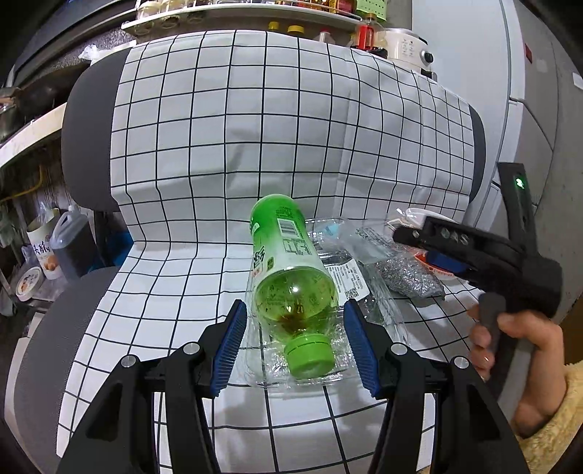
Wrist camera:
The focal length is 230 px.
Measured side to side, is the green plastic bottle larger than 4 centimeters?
yes
